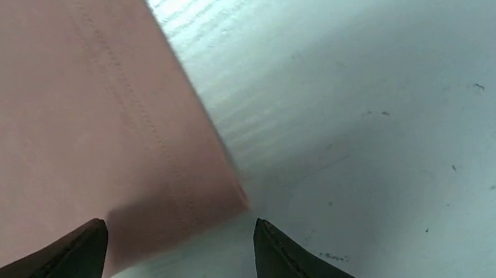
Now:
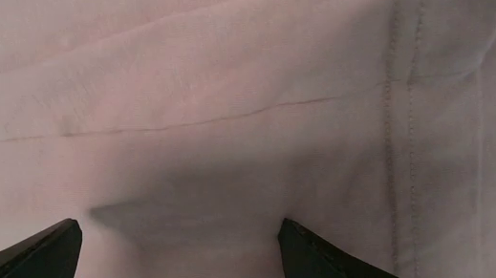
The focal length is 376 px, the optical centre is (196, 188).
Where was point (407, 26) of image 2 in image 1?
out of view
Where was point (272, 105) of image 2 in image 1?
out of view
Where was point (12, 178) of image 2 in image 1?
out of view
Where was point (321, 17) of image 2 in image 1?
out of view
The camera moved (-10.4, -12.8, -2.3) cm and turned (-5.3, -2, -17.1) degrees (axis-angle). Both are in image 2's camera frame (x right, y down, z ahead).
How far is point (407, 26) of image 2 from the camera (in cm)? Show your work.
Match in image 1: out of view, so can't triangulate
Estimated depth ~ 11.1 cm
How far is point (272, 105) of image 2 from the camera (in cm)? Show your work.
Match in image 1: out of view, so can't triangulate
Estimated depth ~ 13.1 cm
